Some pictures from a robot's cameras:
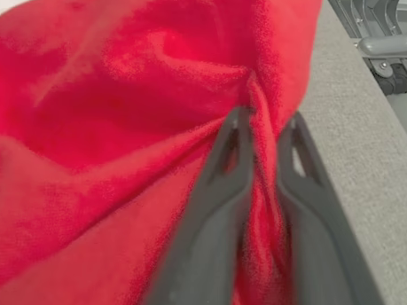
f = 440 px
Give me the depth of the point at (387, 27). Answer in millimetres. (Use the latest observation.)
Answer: about 815 millimeters
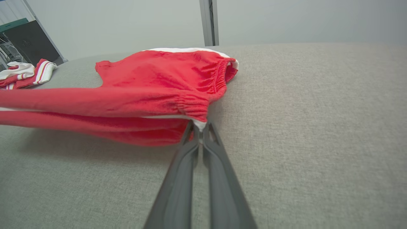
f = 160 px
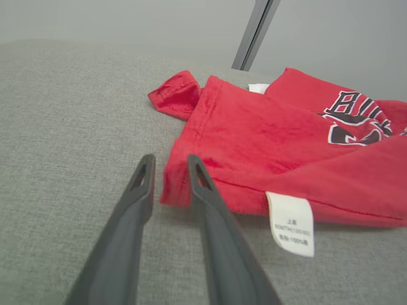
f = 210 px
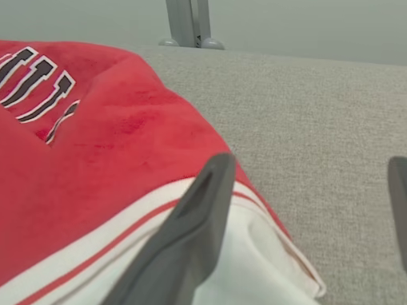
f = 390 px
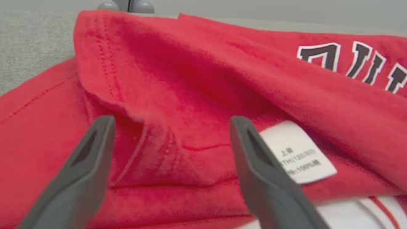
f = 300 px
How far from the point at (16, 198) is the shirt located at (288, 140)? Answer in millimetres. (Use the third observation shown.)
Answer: about 228 millimeters
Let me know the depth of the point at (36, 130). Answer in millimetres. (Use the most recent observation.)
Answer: about 130 millimeters
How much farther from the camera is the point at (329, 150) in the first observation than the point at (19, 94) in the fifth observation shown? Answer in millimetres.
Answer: 75 millimeters
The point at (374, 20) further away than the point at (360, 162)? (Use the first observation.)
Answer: yes
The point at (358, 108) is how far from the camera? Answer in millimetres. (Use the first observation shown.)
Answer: about 246 millimeters
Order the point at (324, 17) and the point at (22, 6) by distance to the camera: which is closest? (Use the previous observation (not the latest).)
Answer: the point at (324, 17)
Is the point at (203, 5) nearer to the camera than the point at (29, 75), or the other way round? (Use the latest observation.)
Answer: the point at (29, 75)
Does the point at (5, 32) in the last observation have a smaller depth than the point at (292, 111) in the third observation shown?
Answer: yes
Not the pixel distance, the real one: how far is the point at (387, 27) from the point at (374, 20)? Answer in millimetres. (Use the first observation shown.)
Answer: about 32 millimeters
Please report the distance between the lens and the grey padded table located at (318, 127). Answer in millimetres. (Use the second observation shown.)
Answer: about 163 millimeters
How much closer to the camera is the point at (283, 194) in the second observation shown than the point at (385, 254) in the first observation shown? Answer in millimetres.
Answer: 77 millimeters
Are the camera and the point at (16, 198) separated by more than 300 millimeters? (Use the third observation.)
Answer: no
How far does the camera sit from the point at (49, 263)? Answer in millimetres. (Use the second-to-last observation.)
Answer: about 147 millimeters
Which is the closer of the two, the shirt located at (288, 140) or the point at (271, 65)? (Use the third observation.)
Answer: the shirt located at (288, 140)
